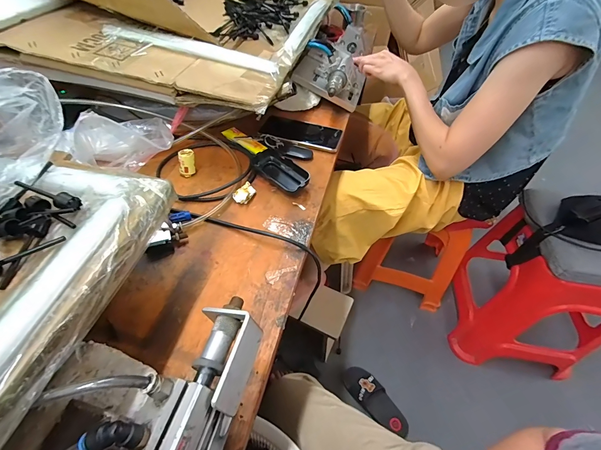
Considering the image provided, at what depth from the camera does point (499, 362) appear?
1005 mm

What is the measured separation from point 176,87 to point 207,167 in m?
0.136

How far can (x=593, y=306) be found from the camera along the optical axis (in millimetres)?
748

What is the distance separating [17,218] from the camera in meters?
0.249

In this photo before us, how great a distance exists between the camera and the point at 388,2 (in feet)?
2.516

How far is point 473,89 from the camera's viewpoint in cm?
57.2

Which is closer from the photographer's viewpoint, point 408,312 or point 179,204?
point 179,204

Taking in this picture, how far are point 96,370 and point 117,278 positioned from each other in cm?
10.0

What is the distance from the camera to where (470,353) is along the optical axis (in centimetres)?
100.6

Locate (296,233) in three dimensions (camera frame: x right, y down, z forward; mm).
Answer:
(-5, 12, 444)

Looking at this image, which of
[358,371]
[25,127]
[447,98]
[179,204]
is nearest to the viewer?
[25,127]

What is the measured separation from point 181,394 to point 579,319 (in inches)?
49.27

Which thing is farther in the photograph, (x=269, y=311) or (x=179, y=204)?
(x=179, y=204)

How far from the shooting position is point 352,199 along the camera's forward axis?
0.616 meters

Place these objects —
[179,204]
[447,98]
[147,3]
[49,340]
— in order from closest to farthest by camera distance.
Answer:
[49,340] → [179,204] → [147,3] → [447,98]

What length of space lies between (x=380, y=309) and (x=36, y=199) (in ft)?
3.497

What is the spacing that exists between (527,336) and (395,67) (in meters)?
1.317

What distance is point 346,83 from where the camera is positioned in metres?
0.645

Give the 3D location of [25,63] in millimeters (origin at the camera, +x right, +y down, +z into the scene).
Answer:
(-478, -281, 515)

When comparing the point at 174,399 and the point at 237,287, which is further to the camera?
the point at 237,287

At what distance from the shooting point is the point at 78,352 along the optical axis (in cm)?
27.4

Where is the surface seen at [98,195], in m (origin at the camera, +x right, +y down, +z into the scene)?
(-0.188, -0.028, 0.277)

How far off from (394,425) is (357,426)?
22.22 inches
